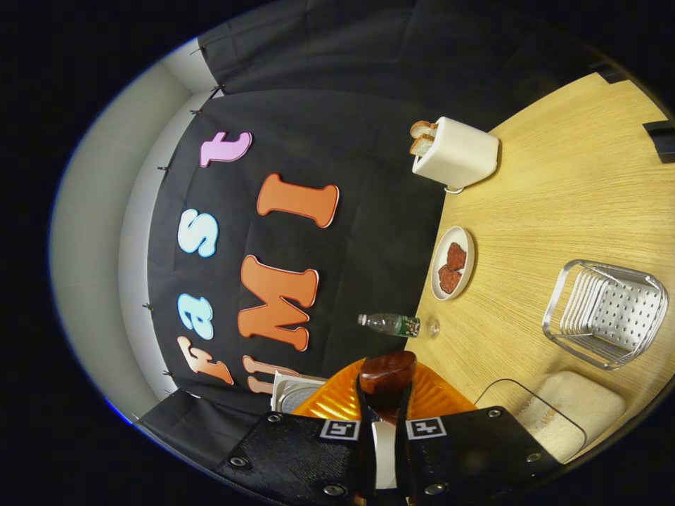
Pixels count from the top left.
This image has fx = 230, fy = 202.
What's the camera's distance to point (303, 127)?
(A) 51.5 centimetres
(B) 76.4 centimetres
(B) 76.4 centimetres
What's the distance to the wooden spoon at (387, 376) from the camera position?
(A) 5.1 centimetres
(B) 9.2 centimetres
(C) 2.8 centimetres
(B) 9.2 centimetres
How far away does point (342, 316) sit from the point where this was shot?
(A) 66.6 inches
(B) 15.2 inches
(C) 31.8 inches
(C) 31.8 inches
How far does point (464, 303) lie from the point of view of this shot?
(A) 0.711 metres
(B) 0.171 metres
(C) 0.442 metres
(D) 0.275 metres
(C) 0.442 metres
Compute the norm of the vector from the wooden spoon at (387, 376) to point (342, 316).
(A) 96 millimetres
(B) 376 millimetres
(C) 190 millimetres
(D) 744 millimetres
(D) 744 millimetres
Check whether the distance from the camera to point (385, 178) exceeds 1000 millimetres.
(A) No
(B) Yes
(A) No
